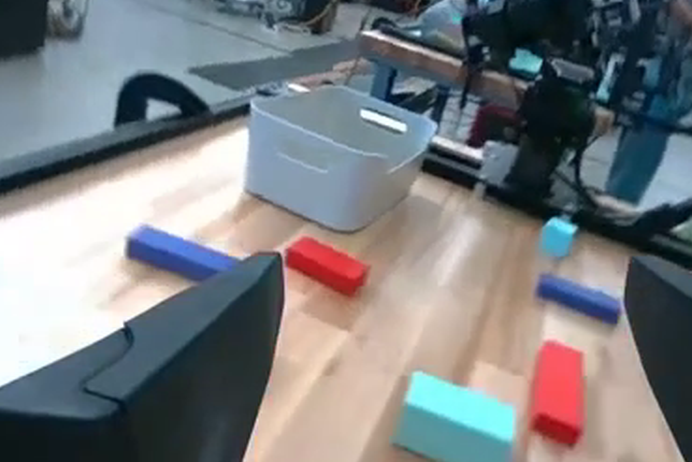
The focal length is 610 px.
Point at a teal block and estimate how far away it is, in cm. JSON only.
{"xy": [455, 427], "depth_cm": 32.4}
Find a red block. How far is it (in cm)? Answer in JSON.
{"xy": [560, 386], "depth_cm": 40.3}
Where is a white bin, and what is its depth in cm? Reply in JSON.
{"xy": [343, 167], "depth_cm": 52.5}
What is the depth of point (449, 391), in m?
0.34
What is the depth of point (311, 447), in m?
0.32
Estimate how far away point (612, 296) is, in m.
0.59
